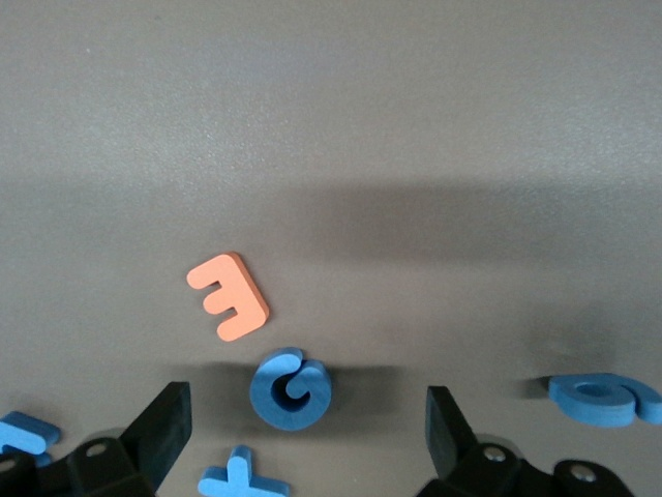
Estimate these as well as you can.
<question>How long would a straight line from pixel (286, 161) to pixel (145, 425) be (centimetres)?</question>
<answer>about 9.9 cm</answer>
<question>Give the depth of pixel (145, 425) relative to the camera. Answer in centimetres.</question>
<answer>about 11.8 cm</answer>
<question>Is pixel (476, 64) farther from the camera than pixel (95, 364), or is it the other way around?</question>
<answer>pixel (95, 364)</answer>
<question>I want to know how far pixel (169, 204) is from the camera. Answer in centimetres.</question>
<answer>about 15.5 cm</answer>
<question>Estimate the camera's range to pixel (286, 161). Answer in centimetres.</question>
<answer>about 15.1 cm</answer>
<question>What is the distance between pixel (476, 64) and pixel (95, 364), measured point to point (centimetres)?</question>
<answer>about 19.2 cm</answer>
